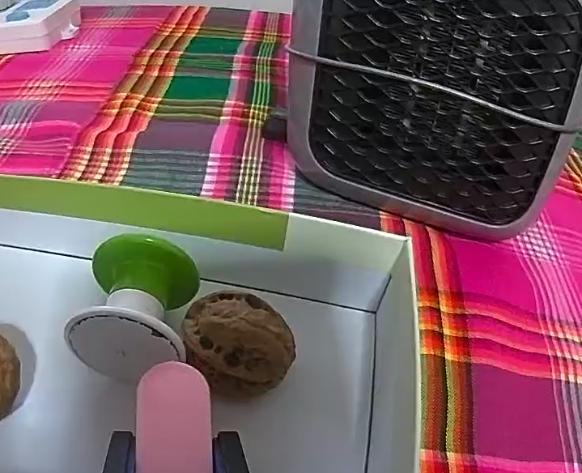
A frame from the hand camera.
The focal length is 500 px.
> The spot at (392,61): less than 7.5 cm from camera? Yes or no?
no
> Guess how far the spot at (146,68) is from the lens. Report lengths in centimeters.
Around 30.4 cm.
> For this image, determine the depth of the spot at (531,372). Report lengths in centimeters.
I'd estimate 16.3 cm.
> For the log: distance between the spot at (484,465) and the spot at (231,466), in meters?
Looks like 0.085 m.
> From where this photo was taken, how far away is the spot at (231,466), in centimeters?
Roughly 9.5 cm from the viewpoint.
